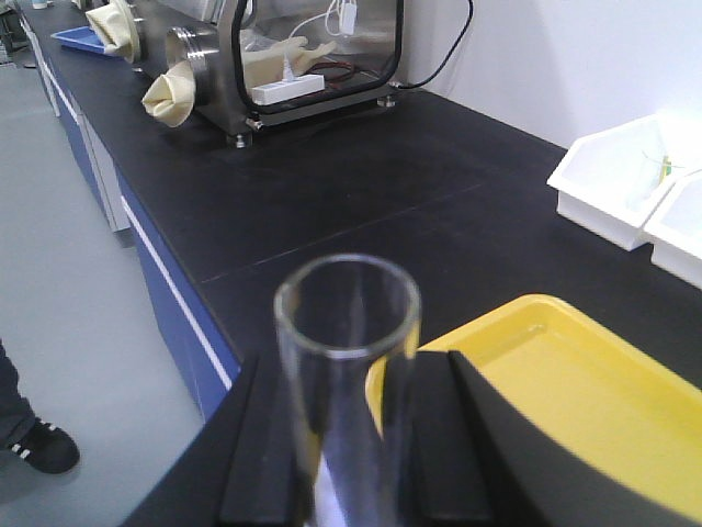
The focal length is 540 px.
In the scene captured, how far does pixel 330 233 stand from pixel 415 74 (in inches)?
27.67

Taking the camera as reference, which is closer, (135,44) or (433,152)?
(433,152)

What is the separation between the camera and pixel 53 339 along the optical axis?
171.5cm

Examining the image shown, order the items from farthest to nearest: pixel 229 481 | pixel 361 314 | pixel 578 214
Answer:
pixel 578 214
pixel 361 314
pixel 229 481

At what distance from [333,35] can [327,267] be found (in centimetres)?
111.4

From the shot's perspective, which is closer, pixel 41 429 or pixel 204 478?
pixel 204 478

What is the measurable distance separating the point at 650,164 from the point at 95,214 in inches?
82.79

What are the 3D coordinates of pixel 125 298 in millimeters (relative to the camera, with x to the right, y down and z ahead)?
(-774, 181, 1879)

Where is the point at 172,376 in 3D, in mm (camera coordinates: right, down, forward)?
(-509, 374, 1563)

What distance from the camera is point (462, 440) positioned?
9.2 cm

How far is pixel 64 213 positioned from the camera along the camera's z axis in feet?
7.577

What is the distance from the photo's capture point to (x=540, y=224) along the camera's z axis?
2.706 ft

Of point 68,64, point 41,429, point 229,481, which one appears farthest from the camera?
point 68,64

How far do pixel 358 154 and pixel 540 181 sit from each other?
1.103ft

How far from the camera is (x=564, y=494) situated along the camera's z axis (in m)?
0.071

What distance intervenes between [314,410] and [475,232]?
745 mm

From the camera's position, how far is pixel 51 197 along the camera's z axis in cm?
241.9

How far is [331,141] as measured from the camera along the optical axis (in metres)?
1.104

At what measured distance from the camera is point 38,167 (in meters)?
2.651

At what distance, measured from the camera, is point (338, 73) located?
3.965 feet

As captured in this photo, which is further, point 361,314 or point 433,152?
point 433,152

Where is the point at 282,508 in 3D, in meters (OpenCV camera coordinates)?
(-0.010, 0.037, 0.077)

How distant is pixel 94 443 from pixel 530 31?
1409 millimetres
